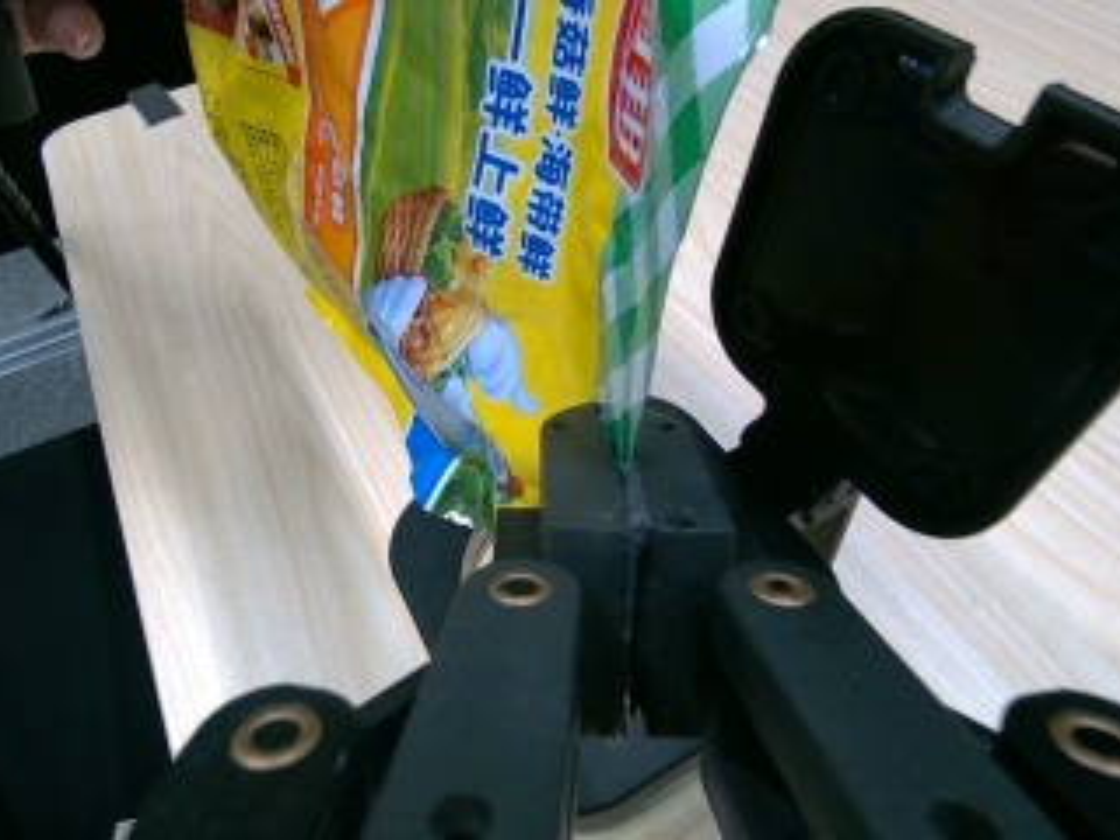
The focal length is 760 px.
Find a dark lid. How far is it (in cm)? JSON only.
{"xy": [967, 260], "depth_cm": 11.5}
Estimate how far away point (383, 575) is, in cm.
24.4
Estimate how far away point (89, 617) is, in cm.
33.7
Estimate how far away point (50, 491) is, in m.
0.376
